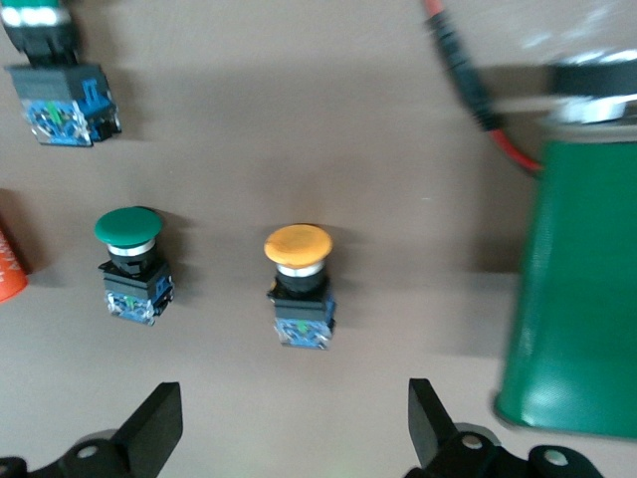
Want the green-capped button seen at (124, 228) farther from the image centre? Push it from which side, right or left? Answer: right
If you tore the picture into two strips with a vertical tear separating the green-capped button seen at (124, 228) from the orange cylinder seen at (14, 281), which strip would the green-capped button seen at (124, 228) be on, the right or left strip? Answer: right
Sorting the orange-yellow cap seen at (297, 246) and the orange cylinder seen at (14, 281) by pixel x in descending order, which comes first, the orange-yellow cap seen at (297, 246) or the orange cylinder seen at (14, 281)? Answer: the orange-yellow cap
